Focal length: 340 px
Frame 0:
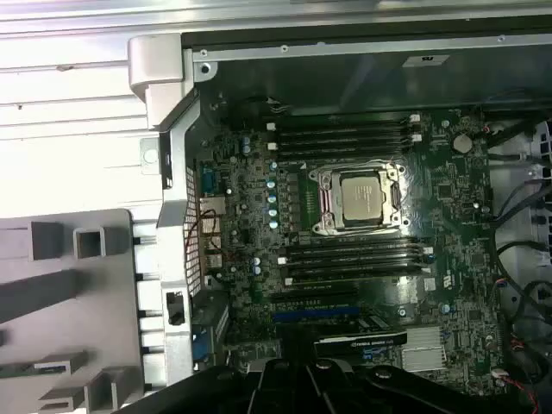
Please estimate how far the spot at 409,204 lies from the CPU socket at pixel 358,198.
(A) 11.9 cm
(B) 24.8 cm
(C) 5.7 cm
(C) 5.7 cm
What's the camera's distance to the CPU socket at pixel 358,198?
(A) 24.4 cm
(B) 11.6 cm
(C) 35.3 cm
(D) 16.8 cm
(C) 35.3 cm
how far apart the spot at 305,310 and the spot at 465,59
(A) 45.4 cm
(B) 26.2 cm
(B) 26.2 cm
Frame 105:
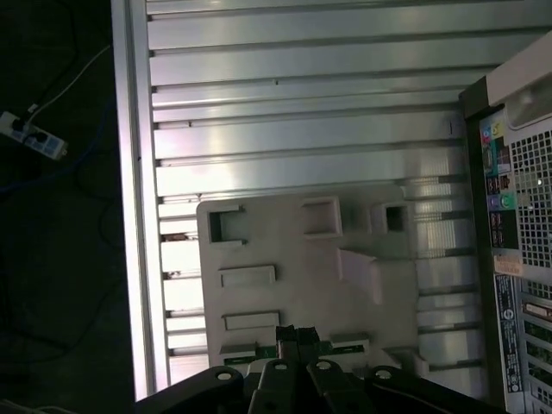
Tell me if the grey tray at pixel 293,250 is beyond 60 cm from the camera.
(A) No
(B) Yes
(A) No
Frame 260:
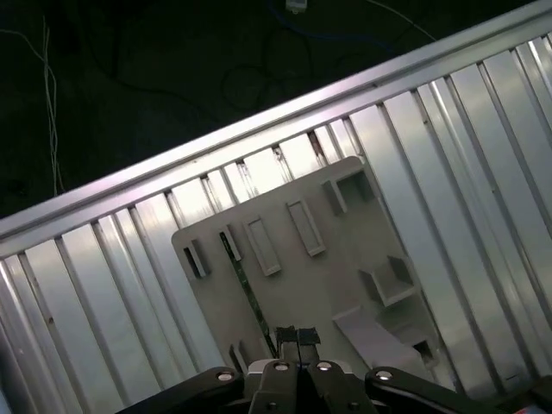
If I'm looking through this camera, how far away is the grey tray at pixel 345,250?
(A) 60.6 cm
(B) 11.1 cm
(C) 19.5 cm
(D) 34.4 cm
(D) 34.4 cm
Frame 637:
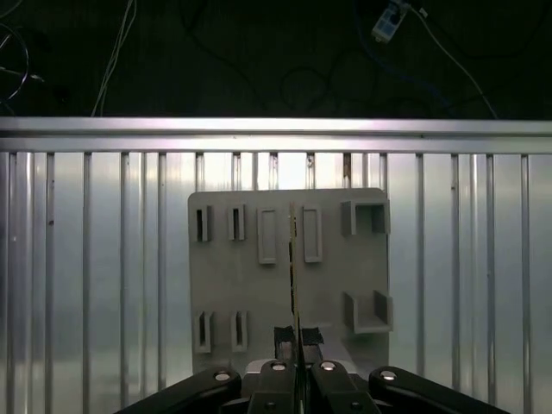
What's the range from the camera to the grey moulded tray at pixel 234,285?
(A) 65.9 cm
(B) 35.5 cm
(B) 35.5 cm
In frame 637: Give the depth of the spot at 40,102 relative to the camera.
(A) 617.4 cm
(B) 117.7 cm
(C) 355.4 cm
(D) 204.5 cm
(B) 117.7 cm
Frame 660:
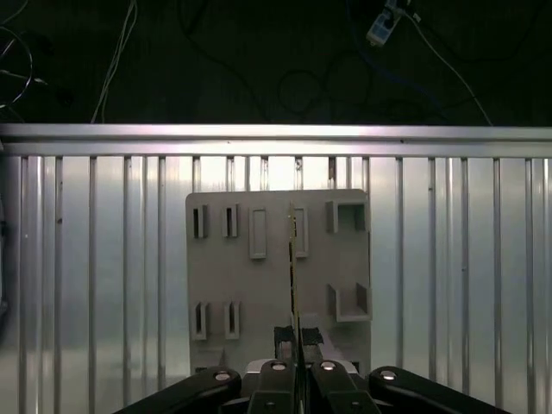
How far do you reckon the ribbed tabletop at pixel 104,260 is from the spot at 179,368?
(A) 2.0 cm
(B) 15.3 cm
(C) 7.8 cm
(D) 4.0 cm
(B) 15.3 cm
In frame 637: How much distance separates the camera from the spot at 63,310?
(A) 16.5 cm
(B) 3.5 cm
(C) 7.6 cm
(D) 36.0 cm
(D) 36.0 cm
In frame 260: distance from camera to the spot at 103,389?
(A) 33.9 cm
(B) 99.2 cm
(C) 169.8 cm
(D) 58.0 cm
(A) 33.9 cm
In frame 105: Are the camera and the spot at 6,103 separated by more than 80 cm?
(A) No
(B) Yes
(B) Yes
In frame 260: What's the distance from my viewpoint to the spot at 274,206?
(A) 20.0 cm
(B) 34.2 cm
(B) 34.2 cm
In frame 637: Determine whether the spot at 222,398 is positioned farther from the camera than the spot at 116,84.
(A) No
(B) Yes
(A) No
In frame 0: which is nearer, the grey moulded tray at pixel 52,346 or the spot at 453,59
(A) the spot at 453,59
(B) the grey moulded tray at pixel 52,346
(A) the spot at 453,59
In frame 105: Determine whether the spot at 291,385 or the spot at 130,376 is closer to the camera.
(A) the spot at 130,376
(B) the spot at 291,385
(B) the spot at 291,385
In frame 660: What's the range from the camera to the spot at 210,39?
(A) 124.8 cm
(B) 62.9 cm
(A) 124.8 cm
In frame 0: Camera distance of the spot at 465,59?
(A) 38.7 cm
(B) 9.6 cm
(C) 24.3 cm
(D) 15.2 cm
(C) 24.3 cm
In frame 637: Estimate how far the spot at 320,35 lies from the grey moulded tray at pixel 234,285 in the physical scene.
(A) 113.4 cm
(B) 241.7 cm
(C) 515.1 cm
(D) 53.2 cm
(A) 113.4 cm
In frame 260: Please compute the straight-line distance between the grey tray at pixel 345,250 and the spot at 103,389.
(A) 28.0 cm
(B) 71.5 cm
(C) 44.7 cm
(A) 28.0 cm
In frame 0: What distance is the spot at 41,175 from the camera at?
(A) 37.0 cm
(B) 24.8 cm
(A) 37.0 cm
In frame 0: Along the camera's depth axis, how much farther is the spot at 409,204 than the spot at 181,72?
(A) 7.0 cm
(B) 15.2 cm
(B) 15.2 cm
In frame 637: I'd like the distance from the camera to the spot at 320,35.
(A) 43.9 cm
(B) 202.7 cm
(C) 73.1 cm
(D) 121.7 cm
(D) 121.7 cm
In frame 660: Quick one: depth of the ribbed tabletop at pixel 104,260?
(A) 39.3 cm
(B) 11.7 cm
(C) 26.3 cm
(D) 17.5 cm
(A) 39.3 cm
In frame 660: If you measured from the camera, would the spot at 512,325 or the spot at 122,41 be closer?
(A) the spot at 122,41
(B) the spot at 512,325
(B) the spot at 512,325
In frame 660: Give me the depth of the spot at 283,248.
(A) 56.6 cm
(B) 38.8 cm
(B) 38.8 cm
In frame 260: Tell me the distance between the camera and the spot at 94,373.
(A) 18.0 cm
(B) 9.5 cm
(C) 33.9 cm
(C) 33.9 cm
